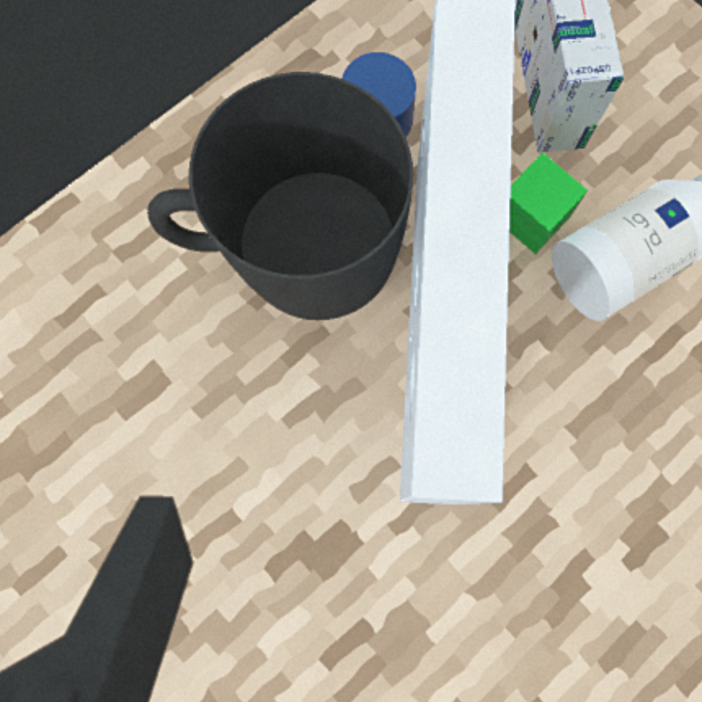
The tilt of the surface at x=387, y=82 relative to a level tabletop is 0 deg.
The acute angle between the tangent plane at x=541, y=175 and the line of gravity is 90 deg.
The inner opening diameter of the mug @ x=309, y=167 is 9.3 cm.
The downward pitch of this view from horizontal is 76 deg.
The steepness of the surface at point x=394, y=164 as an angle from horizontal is 87 deg.
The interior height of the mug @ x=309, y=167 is 7.5 cm.
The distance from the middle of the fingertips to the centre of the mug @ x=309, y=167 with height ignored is 15.4 cm.
